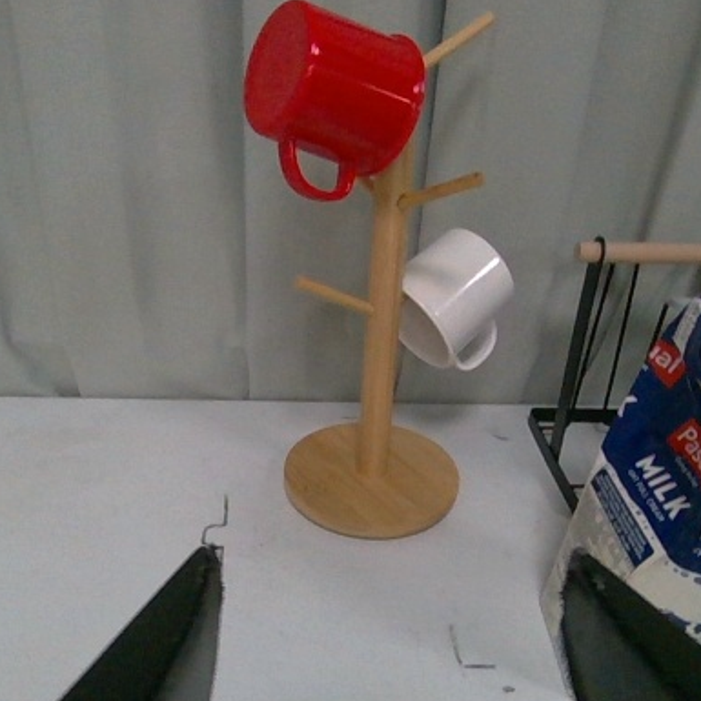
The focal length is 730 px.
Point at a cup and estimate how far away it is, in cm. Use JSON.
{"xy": [334, 88], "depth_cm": 34.4}
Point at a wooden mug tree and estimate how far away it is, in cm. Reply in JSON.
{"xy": [366, 479], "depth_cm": 51.4}
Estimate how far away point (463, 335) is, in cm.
46.8
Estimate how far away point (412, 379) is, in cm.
60.9
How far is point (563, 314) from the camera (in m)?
0.567
